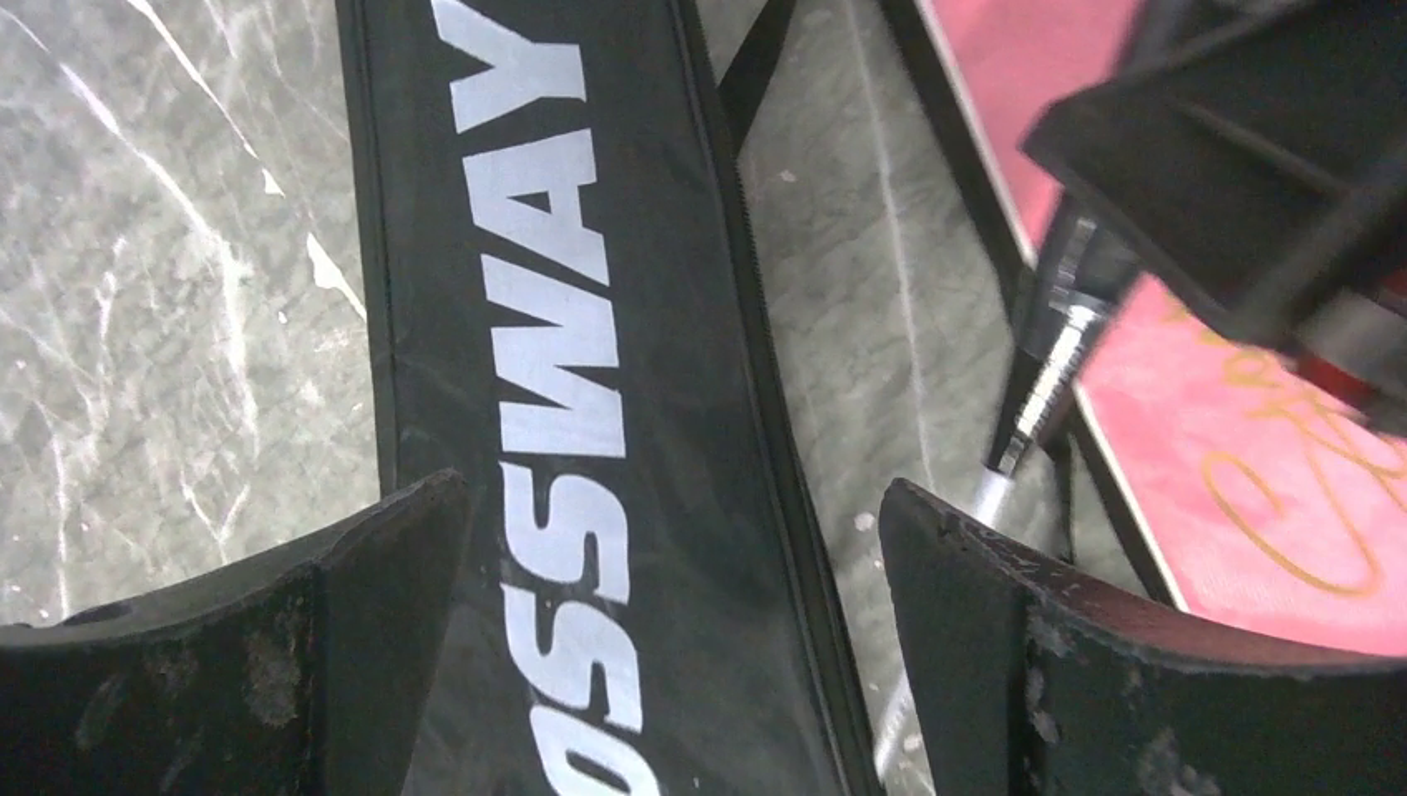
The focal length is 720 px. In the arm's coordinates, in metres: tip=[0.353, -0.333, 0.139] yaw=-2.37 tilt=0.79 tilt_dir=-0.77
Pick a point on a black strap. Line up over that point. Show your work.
Black strap: at (749, 73)
Going straight down, the gripper lands at: (694, 420)
Offset right in the picture ≈ 0.017 m
Offset up in the picture ≈ 0.123 m
Picture right, in the arm's axes = (cos(yaw), sin(yaw)) = (cos(-2.37), sin(-2.37)) = (-0.717, -0.697)
Picture up, in the arm's axes = (-sin(yaw), cos(yaw)) = (0.697, -0.717)
Move = offset right × picture right + offset up × picture up = 0.017 × (-0.717, -0.697) + 0.123 × (0.697, -0.717) = (0.074, -0.100) m
New position = tip + move = (0.353, -0.333) + (0.074, -0.100) = (0.427, -0.433) m
Length of the move = √(0.074² + (-0.100)²) = 0.124 m
Lined up already (within 0.02 m)? 0.124 ≥ 0.02, so no
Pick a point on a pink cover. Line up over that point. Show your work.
Pink cover: at (1268, 488)
Going straight down, the gripper lands at: (694, 420)
Offset right in the picture ≈ 0.190 m
Offset up in the picture ≈ -0.016 m
Picture right, in the arm's axes = (cos(yaw), sin(yaw)) = (cos(-2.37), sin(-2.37)) = (-0.717, -0.697)
Picture up, in the arm's axes = (-sin(yaw), cos(yaw)) = (0.697, -0.717)
Move = offset right × picture right + offset up × picture up = 0.190 × (-0.717, -0.697) + (-0.016) × (0.697, -0.717) = (-0.147, -0.121) m
New position = tip + move = (0.353, -0.333) + (-0.147, -0.121) = (0.206, -0.454) m
Length of the move = √((-0.147)² + (-0.121)²) = 0.190 m
Lined up already (within 0.02 m)? 0.190 ≥ 0.02, so no
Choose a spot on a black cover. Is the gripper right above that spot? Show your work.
Black cover: at (647, 584)
Going straight down, the gripper lands at: (694, 420)
Offset right in the picture ≈ -0.016 m
Offset up in the picture ≈ -0.064 m
Picture right, in the arm's axes = (cos(yaw), sin(yaw)) = (cos(-2.37), sin(-2.37)) = (-0.717, -0.697)
Picture up, in the arm's axes = (-sin(yaw), cos(yaw)) = (0.697, -0.717)
Move = offset right × picture right + offset up × picture up = -0.016 × (-0.717, -0.697) + (-0.064) × (0.697, -0.717) = (-0.033, 0.057) m
New position = tip + move = (0.353, -0.333) + (-0.033, 0.057) = (0.320, -0.276) m
Length of the move = √((-0.033)² + 0.057²) = 0.066 m
Lined up (within 0.02 m)? 0.066 ≥ 0.02, so no
